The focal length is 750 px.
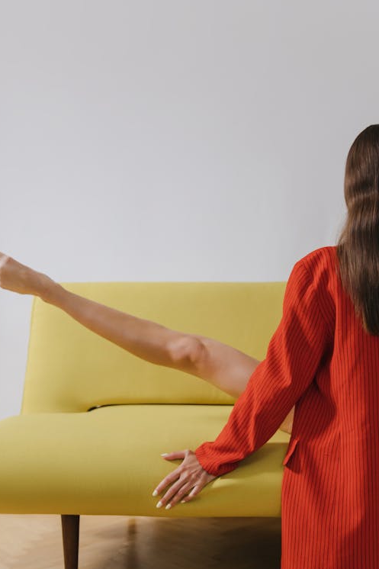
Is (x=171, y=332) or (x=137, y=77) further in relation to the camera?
(x=137, y=77)

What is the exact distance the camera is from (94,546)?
2.22 meters

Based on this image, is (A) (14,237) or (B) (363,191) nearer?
(B) (363,191)

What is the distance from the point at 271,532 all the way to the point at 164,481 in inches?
39.2

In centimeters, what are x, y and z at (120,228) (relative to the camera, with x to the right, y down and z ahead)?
(-26, -21, 286)

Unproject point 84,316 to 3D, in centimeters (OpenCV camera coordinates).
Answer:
(-26, 8, 187)

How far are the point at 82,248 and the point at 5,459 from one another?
1.37 m

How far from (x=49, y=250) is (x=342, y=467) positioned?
5.46ft

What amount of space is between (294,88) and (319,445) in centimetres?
171

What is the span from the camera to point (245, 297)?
236 centimetres

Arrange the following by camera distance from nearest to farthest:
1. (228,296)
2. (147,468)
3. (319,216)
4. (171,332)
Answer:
1. (147,468)
2. (171,332)
3. (228,296)
4. (319,216)

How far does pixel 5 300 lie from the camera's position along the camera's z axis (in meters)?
2.88

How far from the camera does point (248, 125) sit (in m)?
2.86

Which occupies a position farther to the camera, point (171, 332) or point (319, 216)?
point (319, 216)

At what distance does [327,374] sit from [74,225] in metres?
1.53

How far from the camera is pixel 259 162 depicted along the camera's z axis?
9.37ft

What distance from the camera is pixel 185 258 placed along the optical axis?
2847 millimetres

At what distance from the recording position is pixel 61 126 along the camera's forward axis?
2.87 metres

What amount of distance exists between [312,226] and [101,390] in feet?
3.59

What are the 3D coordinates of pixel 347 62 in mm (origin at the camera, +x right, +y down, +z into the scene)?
(613, -861, 2892)

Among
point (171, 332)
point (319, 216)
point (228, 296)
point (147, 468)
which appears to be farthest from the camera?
point (319, 216)

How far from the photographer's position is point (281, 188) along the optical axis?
2850mm

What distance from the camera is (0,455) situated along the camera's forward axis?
160 centimetres
